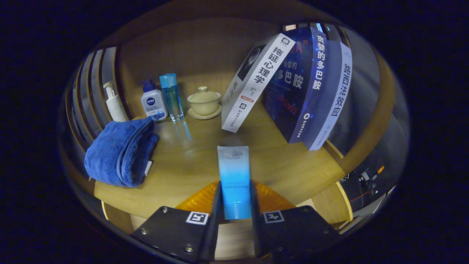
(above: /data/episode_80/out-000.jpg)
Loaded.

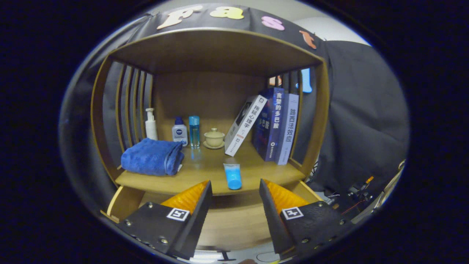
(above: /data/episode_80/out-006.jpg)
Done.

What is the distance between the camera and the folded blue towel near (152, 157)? 0.242 metres
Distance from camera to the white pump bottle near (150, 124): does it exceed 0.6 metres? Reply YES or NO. NO
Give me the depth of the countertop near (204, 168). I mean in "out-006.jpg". 0.318 metres
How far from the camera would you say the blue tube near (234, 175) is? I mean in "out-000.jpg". 0.132 metres
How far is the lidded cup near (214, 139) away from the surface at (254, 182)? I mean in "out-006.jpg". 0.243 metres
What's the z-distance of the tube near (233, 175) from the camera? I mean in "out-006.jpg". 0.248 metres
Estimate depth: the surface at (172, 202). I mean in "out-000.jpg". 0.121 metres
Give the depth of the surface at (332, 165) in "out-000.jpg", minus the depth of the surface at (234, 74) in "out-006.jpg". -0.299 metres
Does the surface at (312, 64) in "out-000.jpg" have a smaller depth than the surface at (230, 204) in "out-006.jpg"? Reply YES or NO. YES
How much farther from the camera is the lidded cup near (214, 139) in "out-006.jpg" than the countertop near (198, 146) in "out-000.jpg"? 0.229 metres
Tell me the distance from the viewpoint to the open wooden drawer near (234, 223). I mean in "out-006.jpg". 0.222 metres
